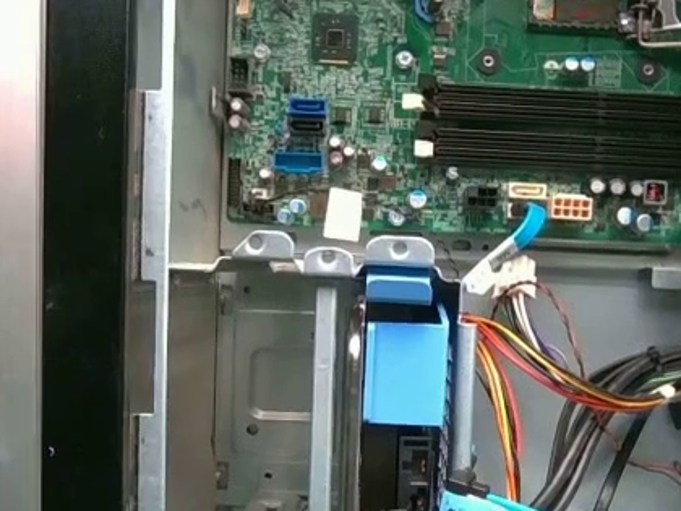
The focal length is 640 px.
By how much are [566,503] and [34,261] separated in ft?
0.898

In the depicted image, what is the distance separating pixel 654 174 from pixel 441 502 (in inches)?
7.92

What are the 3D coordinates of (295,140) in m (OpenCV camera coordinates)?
(-0.020, -0.053, 0.304)

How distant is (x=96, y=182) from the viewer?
14.9 centimetres

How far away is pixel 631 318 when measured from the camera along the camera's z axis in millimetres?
308

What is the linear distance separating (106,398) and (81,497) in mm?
24

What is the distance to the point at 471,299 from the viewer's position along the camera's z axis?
0.307m

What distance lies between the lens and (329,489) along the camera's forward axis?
0.166 metres

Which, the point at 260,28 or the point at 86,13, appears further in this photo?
the point at 260,28

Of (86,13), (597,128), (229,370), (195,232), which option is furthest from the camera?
(229,370)

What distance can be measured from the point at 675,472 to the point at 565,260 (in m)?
0.123

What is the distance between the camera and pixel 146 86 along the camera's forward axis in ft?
0.509

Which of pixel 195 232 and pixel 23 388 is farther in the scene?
pixel 23 388

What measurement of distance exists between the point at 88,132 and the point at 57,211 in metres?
0.019

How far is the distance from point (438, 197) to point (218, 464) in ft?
0.552

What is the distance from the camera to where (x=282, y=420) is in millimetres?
317

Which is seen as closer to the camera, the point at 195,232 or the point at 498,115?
the point at 195,232

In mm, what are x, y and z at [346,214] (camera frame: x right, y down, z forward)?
(2, -15, 252)

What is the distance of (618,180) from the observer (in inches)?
11.32

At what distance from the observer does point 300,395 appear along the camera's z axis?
0.318 m

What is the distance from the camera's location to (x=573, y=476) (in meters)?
0.250

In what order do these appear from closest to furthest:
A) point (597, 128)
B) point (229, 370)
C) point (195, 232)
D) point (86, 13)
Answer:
point (86, 13) < point (195, 232) < point (597, 128) < point (229, 370)

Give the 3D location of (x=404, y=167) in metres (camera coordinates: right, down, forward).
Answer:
(0.030, -0.040, 0.301)
